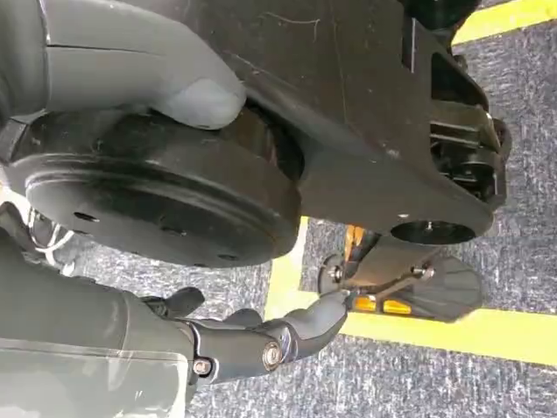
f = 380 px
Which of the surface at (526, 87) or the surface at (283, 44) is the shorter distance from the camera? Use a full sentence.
Of the surface at (283, 44) and the surface at (526, 87), the one nearer the lens is the surface at (283, 44).
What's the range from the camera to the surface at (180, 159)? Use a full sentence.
The surface at (180, 159) has a depth from the camera of 11.0 centimetres.
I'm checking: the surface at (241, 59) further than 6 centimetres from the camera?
yes
